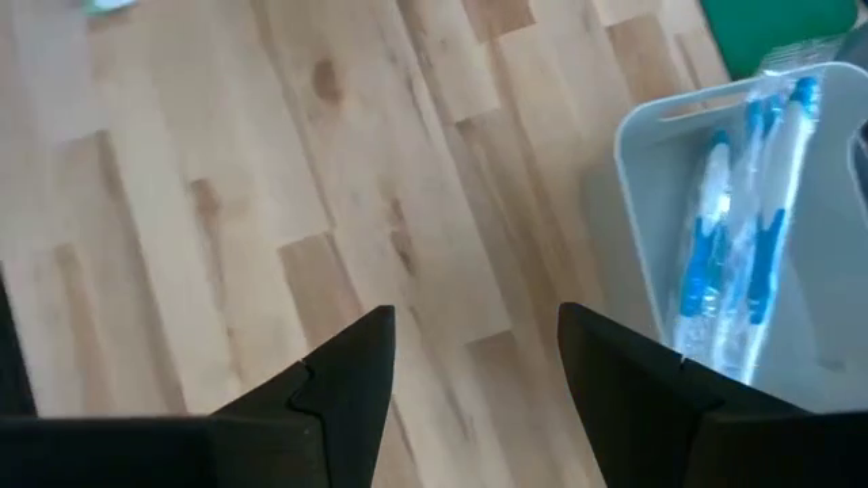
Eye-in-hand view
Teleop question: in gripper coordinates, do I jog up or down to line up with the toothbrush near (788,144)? Up
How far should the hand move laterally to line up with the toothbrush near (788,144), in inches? Right 6.0 inches
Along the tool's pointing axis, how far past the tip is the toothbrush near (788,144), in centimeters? 11.2 centimeters
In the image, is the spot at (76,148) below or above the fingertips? Above
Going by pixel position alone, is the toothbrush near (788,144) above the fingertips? Yes
